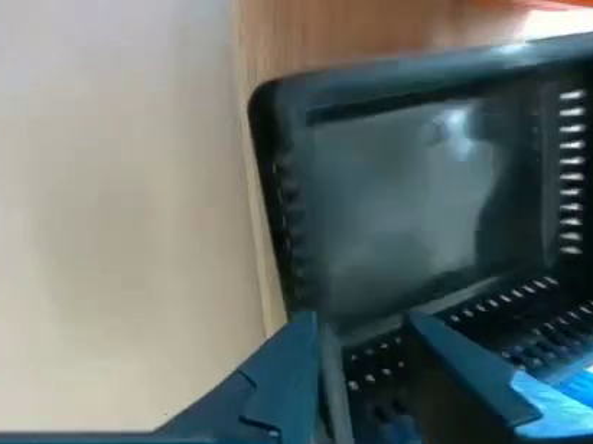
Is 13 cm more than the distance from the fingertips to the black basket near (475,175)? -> Nope
